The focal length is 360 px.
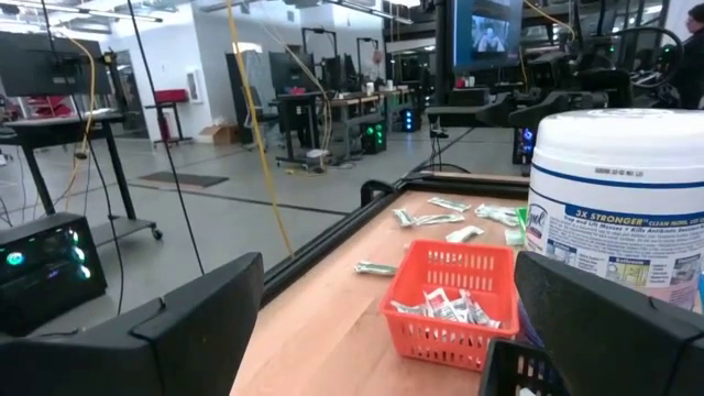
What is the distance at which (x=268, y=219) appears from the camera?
2.617m

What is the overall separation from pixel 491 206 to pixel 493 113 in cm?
18.5

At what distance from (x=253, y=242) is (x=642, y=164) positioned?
2224mm

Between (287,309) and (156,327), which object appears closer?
(156,327)

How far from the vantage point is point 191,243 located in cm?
235.5

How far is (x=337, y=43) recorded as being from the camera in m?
4.928

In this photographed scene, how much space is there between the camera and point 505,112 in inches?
23.46

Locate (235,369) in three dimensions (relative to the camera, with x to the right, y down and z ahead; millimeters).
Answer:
(-30, 42, 89)

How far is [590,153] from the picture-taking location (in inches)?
8.28

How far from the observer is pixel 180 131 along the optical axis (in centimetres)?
534.9

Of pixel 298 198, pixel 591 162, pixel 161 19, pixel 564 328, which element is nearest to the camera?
pixel 564 328

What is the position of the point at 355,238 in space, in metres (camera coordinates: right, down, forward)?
(0.001, 0.060, 0.603)

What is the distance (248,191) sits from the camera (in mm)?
3262

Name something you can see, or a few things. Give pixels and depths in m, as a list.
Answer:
- orange tray (451, 303): 0.369 m

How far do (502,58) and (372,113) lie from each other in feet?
10.603

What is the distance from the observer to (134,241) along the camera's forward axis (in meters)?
2.467

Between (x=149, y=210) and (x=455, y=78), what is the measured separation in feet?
9.588

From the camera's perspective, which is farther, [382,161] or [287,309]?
[382,161]
